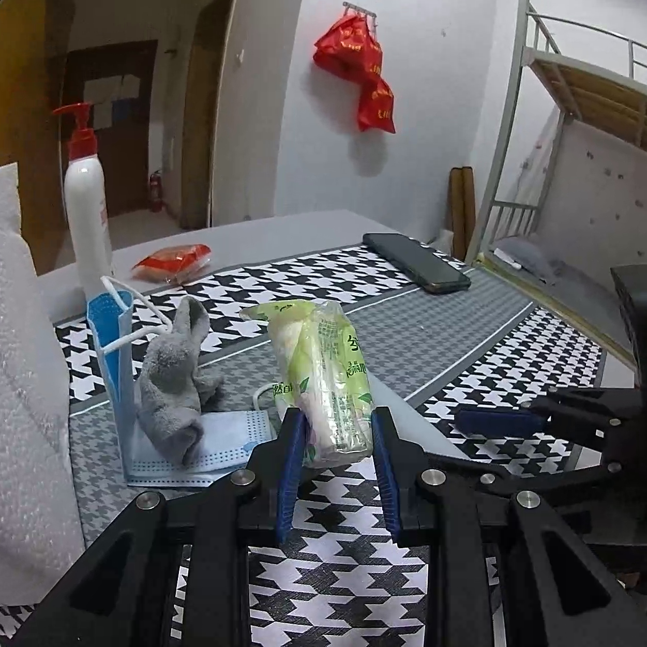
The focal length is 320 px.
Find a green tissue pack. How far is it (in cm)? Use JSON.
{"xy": [323, 373], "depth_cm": 12.8}
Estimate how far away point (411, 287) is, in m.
0.363
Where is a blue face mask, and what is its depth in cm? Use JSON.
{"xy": [232, 438], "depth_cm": 15.8}
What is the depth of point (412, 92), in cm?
134.6
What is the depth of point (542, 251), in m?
1.430
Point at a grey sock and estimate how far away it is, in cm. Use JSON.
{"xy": [177, 383], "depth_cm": 13.1}
